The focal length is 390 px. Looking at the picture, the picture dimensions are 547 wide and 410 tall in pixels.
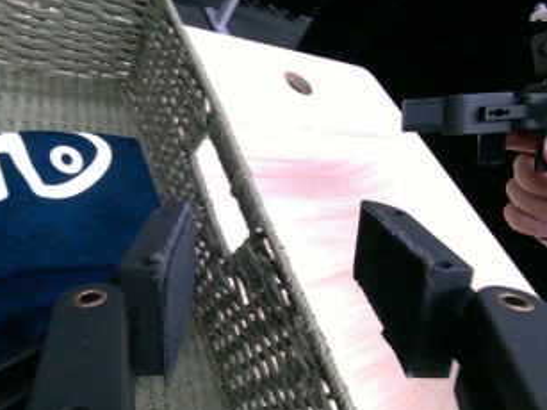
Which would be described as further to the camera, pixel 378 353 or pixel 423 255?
pixel 378 353

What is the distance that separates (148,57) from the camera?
0.32 metres

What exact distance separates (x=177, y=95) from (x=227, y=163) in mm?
90

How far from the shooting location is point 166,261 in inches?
2.93

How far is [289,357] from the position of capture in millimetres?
199

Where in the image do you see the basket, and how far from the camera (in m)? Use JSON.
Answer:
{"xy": [239, 287], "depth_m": 0.232}

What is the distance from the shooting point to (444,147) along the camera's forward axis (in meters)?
1.52

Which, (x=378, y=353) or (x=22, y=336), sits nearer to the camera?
(x=22, y=336)

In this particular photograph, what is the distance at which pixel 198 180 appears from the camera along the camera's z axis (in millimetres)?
264

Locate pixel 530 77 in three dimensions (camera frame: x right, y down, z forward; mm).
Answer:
(827, -413, 1317)

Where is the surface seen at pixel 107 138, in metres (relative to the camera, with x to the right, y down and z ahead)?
(-0.124, -0.050, 0.278)

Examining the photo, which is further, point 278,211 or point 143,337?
point 278,211

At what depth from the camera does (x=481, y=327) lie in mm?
66

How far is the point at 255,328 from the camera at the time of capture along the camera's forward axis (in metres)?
0.22

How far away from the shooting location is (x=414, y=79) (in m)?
1.60

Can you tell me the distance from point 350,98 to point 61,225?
0.54m

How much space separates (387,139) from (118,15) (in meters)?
0.46

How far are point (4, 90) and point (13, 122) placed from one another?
0.04 m
